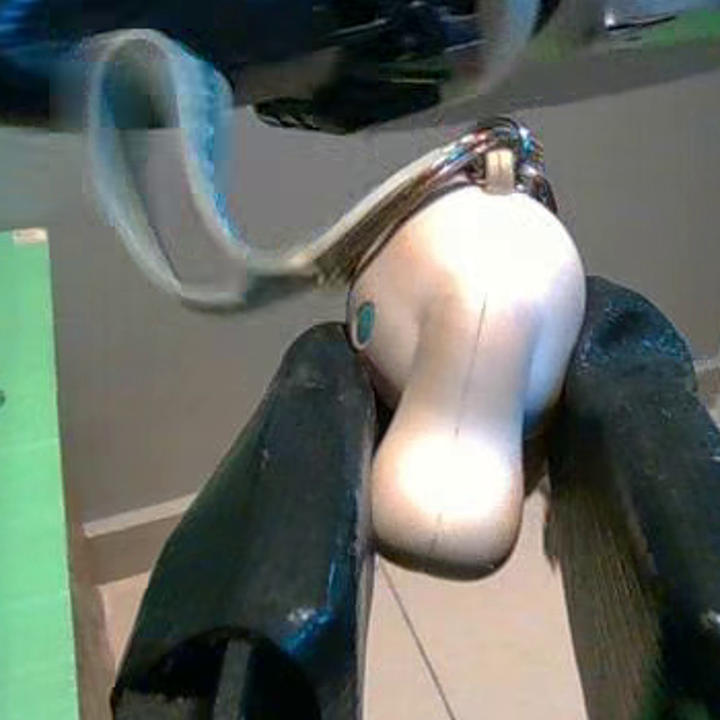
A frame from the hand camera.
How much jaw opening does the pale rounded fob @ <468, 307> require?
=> around 2.0 cm
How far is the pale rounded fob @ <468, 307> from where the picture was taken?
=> around 7.8 cm
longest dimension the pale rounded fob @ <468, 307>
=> around 3.7 cm
